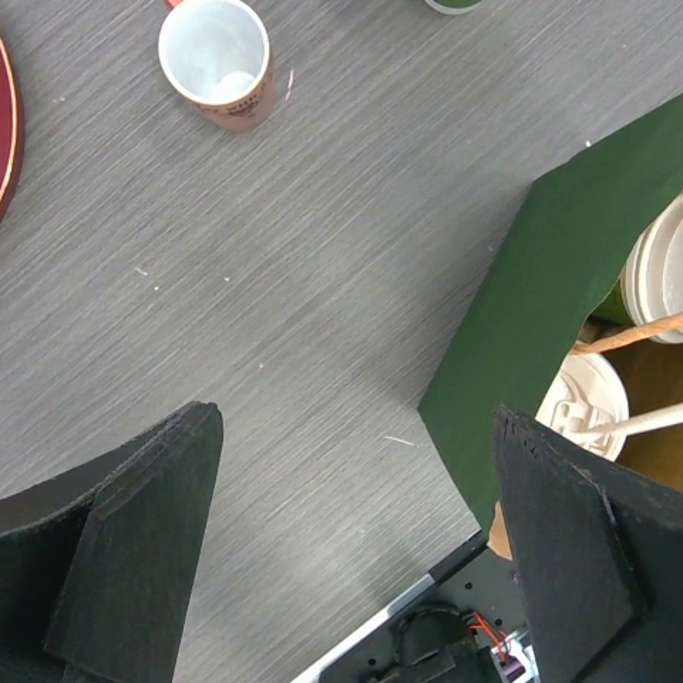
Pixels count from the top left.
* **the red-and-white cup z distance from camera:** 38.1 centimeters
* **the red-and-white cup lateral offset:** Left: 10.0 centimeters
